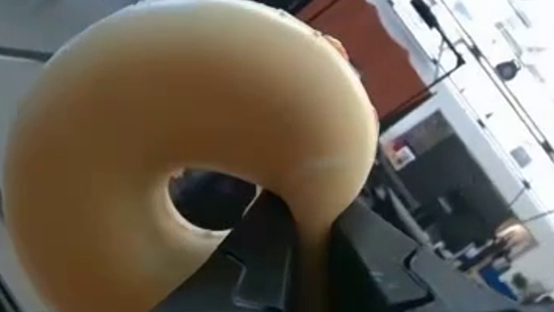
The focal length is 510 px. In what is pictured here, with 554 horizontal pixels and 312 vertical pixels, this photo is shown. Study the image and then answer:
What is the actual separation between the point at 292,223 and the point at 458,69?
3.766 meters

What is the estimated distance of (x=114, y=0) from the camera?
3.639m

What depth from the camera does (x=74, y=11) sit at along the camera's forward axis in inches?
133.02

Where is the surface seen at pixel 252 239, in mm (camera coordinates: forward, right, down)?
(78, -4, 13)

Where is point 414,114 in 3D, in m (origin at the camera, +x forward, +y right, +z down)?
(3.321, 0.893, -0.274)

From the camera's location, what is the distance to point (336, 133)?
0.086m

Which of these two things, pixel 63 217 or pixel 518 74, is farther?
pixel 518 74

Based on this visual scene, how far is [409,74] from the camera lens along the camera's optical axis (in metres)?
3.345

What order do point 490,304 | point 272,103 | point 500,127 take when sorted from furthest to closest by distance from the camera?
point 500,127, point 272,103, point 490,304

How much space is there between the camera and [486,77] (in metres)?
3.570

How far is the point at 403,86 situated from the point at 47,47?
2.207 meters

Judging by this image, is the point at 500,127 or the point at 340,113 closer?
the point at 340,113

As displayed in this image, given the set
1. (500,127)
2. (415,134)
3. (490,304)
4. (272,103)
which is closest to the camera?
(490,304)

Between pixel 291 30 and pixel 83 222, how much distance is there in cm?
5.3

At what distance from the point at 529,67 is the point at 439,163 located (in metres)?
1.068

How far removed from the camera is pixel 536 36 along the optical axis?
348.7cm

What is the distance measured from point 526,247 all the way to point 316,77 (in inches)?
153.26

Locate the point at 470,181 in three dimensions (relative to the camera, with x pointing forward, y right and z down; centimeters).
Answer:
(316.4, 119.0, 15.5)

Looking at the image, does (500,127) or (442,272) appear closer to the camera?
(442,272)

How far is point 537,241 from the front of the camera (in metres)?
3.529

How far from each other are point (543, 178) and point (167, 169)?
396.5 cm

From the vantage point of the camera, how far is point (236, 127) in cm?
8.6

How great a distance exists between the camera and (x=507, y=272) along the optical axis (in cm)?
357.9
